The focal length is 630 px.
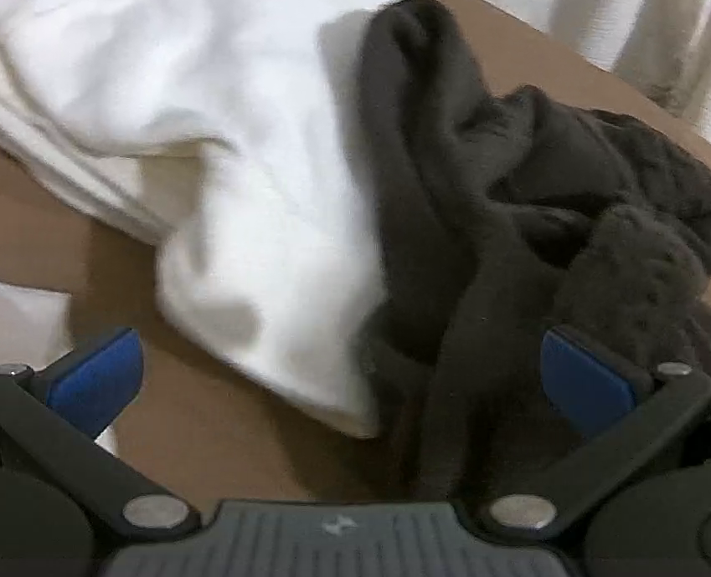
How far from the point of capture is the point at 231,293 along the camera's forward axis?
23.3cm

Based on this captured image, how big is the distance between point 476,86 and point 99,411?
0.284m

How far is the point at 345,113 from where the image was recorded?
12.54 inches

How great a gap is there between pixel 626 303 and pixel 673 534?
0.175 meters

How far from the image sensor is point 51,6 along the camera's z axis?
0.972 ft

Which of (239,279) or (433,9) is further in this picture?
(433,9)

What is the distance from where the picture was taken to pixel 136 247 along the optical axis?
0.299 meters

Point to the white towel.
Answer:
[194,104]

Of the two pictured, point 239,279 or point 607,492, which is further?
point 239,279

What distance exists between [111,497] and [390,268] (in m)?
0.226

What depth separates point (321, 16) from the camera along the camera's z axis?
353 millimetres

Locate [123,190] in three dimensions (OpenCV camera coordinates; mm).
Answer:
(-111, -45, 279)

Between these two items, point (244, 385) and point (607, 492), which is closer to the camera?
point (607, 492)

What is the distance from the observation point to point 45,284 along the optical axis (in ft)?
0.876

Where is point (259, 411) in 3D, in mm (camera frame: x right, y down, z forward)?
(-42, 55, 269)

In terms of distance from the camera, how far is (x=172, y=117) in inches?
10.52

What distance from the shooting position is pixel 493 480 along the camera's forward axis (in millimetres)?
212

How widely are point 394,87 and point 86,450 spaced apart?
278mm
